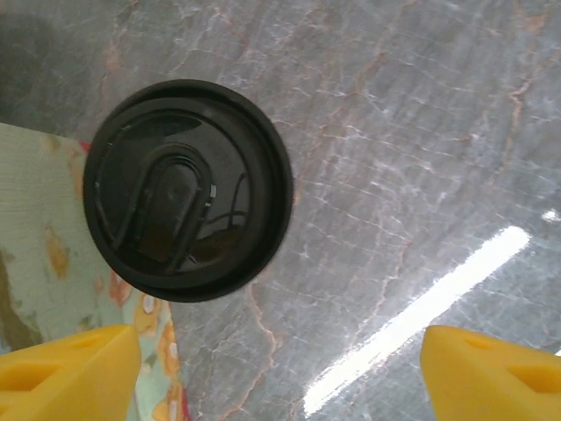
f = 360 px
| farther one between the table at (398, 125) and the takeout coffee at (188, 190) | table |
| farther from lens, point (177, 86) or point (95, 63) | point (95, 63) |
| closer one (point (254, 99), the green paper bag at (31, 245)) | green paper bag at (31, 245) |
